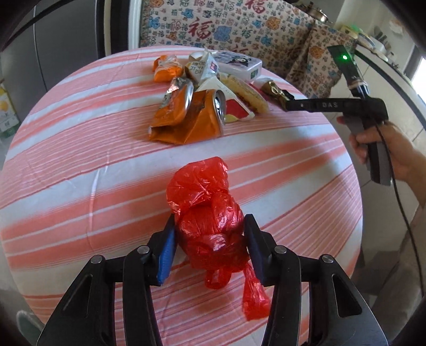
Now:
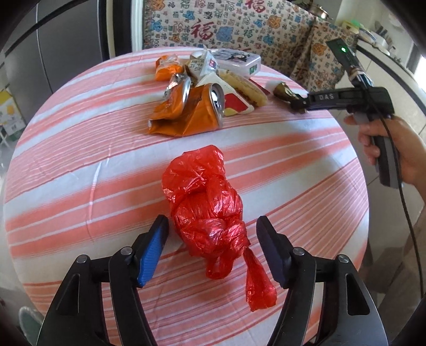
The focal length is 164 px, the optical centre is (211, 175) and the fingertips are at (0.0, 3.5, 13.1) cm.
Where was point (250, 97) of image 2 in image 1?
[250, 102]
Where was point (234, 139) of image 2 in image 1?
[236, 147]
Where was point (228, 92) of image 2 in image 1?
[230, 97]
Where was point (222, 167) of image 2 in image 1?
[226, 180]
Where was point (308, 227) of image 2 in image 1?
[305, 236]
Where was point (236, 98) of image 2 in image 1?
[237, 104]
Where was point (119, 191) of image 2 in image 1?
[121, 201]
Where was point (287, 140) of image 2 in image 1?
[287, 148]
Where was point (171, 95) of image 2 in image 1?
[172, 101]
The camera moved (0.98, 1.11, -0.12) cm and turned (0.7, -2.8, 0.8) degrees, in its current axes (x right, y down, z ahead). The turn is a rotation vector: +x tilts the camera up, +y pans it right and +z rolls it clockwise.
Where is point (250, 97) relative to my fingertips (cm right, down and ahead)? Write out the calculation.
Match in image 1: (250, 102)
Lens distortion: too large to triangulate
Depth ≈ 21.1 cm
Right of the camera ≈ 5.5 cm
Down from the camera ≈ -11.2 cm
Offset = (right, down, depth) - fingertips = (5.5, -11.2, 21.1) - (0.0, 3.5, 13.1) = (5.5, -14.7, 8.0) cm
Would closing now pinch that exact spot? no
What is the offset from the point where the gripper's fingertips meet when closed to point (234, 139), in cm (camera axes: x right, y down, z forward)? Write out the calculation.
Match in image 1: (236, 147)
Lens distortion: too large to triangulate
Depth ≈ 18.0 cm
Right of the camera = (x - centre x) × depth / focal length = (234 - 211) × 18.0 / 164 = 2.5 cm
Down from the camera = (y - centre y) × depth / focal length = (139 - 175) × 18.0 / 164 = -4.0 cm
Offset = (right, down, depth) - fingertips = (2.5, -4.0, 18.0) - (0.0, 3.5, 13.1) = (2.5, -7.5, 4.9) cm
Would closing now pinch that exact spot? no
